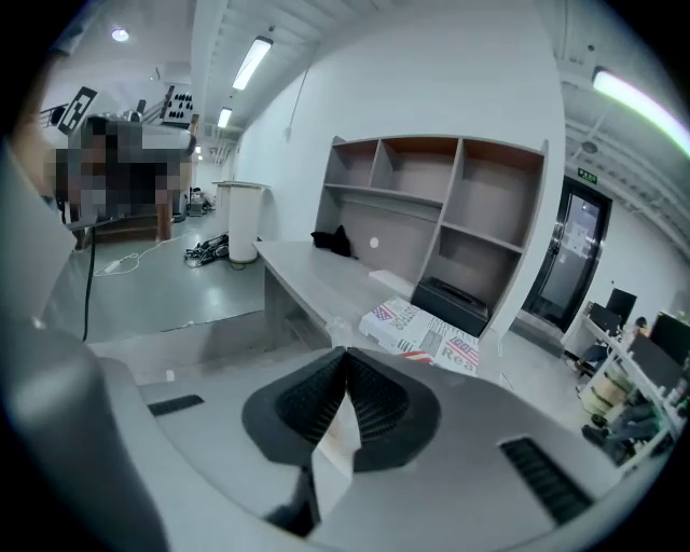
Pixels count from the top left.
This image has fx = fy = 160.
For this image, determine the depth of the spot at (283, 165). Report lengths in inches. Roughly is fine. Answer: approx. 56 inches
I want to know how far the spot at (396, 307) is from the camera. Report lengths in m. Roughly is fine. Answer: approx. 0.40 meters
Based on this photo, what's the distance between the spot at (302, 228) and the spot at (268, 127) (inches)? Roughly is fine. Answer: approx. 74 inches
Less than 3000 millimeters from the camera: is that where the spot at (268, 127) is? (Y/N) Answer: Y
